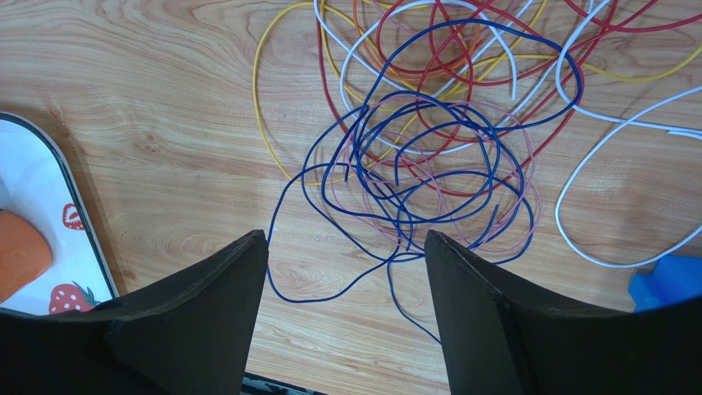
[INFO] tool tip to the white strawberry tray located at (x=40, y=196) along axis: 5 inches
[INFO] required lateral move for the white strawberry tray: left
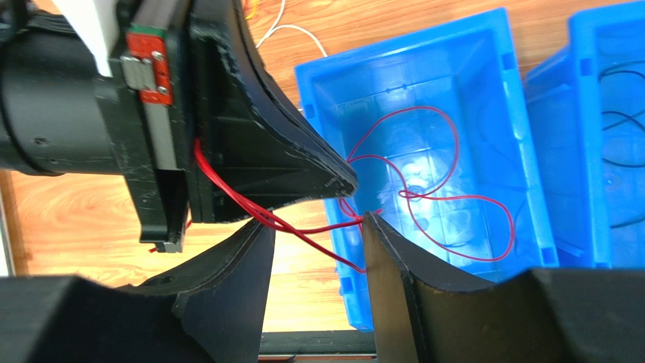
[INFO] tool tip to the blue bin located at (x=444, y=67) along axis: 7 inches
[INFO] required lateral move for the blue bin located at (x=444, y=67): right
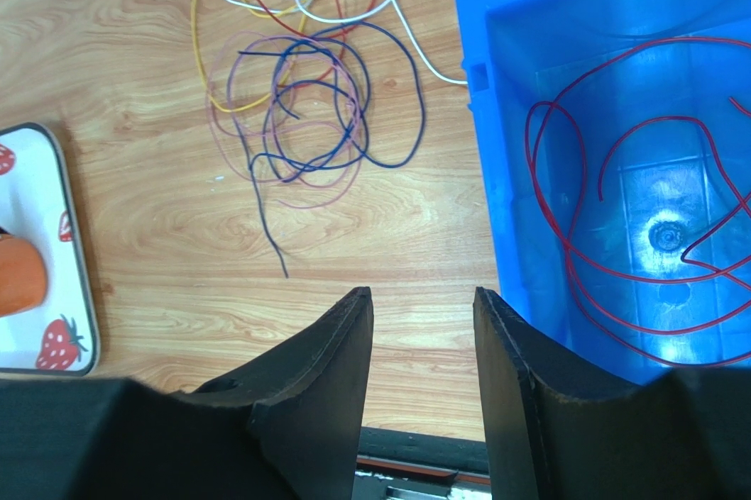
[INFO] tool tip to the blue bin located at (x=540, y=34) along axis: 5 inches
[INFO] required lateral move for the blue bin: right
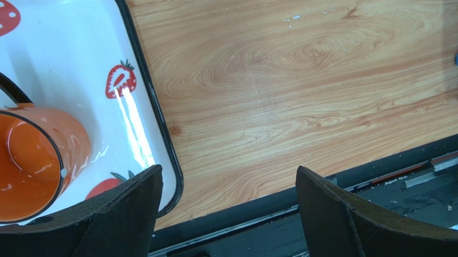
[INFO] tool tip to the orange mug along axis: 3 inches
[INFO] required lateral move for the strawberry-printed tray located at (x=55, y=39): left
